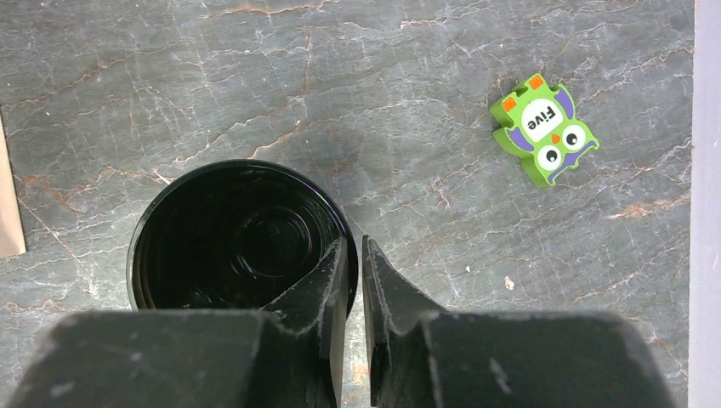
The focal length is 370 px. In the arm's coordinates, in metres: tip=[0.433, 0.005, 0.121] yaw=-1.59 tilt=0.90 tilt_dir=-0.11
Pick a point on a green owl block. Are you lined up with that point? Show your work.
Green owl block: pixel (542, 135)
Going straight down, the gripper lands at: (340, 230)
Offset right in the picture ≈ 0.138 m
Offset up in the picture ≈ 0.066 m
Picture right, in the arm's axes = (cos(yaw), sin(yaw)) = (cos(-1.59), sin(-1.59)) = (-0.019, -1.000)
Picture up, in the arm's axes = (-sin(yaw), cos(yaw)) = (1.000, -0.019)
Move = offset right × picture right + offset up × picture up = 0.138 × (-0.019, -1.000) + 0.066 × (1.000, -0.019) = (0.063, -0.139) m
Goal = tip + move = (0.433, 0.005) + (0.063, -0.139) = (0.496, -0.134) m
Distance to move = √(0.063² + (-0.139)²) = 0.153 m
Lined up (within 0.02 m)? 0.153 ≥ 0.02, so no
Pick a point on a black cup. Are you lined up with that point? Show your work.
Black cup: pixel (239, 229)
Going straight down, the gripper lands at: (340, 230)
Offset right in the picture ≈ -0.060 m
Offset up in the picture ≈ 0.004 m
Picture right, in the arm's axes = (cos(yaw), sin(yaw)) = (cos(-1.59), sin(-1.59)) = (-0.019, -1.000)
Picture up, in the arm's axes = (-sin(yaw), cos(yaw)) = (1.000, -0.019)
Move = offset right × picture right + offset up × picture up = -0.060 × (-0.019, -1.000) + 0.004 × (1.000, -0.019) = (0.005, 0.060) m
Goal = tip + move = (0.433, 0.005) + (0.005, 0.060) = (0.438, 0.065) m
Distance to move = √(0.005² + 0.060²) = 0.060 m
Lined up (within 0.02 m)? 0.060 ≥ 0.02, so no
